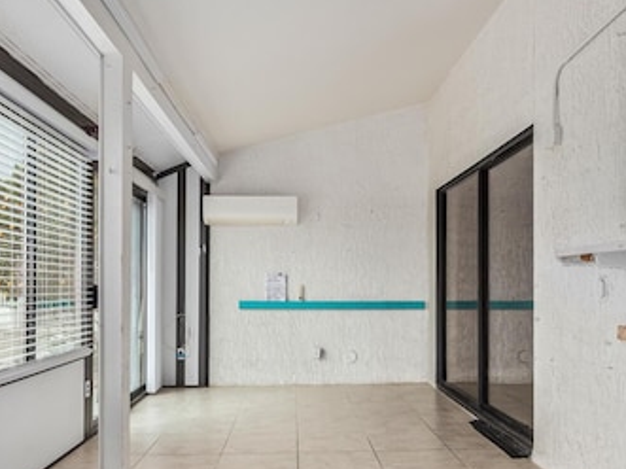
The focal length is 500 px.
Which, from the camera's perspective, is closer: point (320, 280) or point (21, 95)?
point (21, 95)

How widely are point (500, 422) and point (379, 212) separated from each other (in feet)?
9.43

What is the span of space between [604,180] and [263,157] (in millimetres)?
4079

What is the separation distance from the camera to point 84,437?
3.62 metres

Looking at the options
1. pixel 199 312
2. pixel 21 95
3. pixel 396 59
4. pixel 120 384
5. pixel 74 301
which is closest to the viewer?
pixel 120 384

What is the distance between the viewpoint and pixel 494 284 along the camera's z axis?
13.6 ft

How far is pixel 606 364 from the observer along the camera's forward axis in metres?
2.48

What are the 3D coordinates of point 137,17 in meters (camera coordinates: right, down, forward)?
(-1.04, -1.25, 3.08)

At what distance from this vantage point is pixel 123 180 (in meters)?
2.61

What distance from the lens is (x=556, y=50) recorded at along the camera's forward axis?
10.2ft

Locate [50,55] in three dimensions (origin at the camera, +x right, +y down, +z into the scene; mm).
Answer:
(-1503, -998, 2949)

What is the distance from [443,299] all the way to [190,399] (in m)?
2.93

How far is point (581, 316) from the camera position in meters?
2.73

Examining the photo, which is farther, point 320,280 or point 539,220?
point 320,280

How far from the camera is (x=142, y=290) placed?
18.1 feet

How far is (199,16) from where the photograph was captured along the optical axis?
3237 mm

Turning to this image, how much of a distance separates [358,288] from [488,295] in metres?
1.98

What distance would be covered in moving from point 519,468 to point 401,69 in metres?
3.51

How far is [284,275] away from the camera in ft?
19.3

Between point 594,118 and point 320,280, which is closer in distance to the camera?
point 594,118

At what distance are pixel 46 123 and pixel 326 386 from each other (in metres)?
3.90

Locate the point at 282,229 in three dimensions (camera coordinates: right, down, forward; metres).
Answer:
(-0.37, -0.02, 5.95)

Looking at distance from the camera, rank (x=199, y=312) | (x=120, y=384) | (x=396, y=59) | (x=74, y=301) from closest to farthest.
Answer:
(x=120, y=384), (x=74, y=301), (x=396, y=59), (x=199, y=312)
